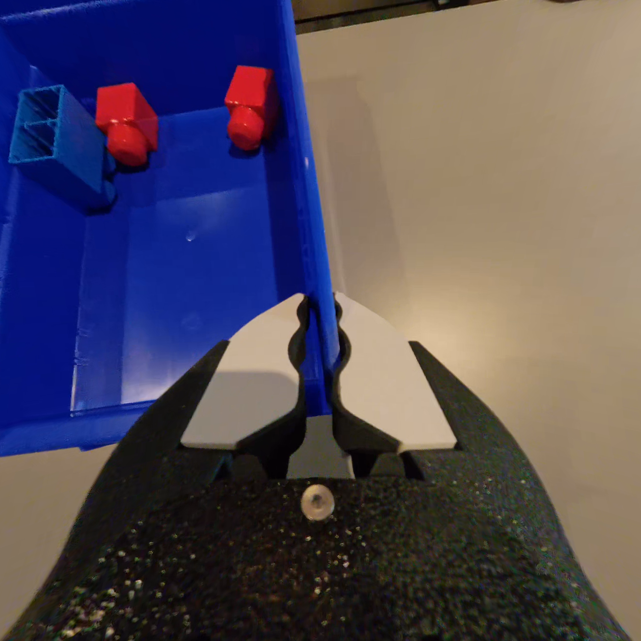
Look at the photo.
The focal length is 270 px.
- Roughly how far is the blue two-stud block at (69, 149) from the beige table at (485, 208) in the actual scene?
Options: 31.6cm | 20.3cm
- 31.6cm
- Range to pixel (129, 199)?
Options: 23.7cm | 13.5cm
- 23.7cm
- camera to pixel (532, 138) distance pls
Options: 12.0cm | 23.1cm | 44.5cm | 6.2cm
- 23.1cm
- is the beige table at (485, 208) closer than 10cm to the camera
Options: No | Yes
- No
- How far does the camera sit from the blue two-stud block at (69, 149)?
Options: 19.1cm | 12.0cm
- 19.1cm
